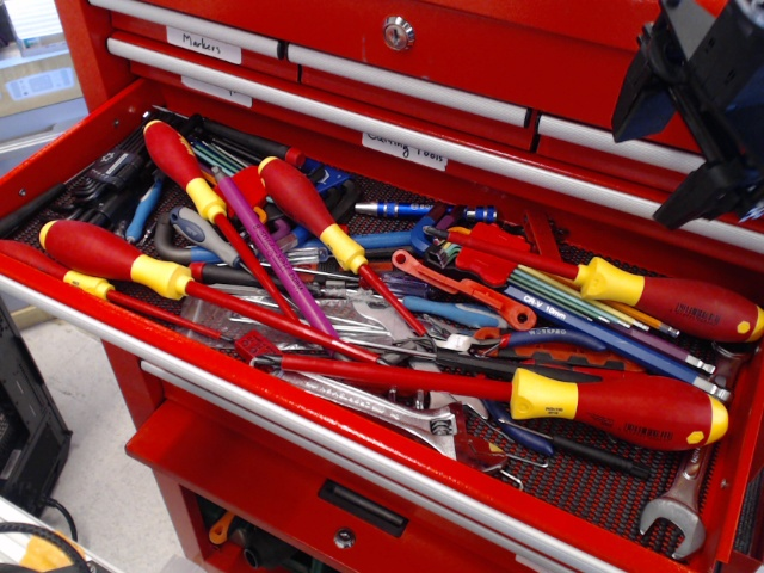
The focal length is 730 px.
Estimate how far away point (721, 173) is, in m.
0.291
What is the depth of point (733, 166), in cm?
29.2
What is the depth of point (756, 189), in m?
0.288
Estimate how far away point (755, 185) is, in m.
0.294
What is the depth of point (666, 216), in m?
0.332
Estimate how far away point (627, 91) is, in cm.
33.6
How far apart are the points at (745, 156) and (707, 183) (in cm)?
1.7
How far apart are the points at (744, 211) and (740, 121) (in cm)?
3.7
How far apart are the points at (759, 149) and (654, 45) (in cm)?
7.0
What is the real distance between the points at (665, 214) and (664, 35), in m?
0.078
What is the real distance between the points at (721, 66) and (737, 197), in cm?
5.3
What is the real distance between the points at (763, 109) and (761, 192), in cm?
3.4
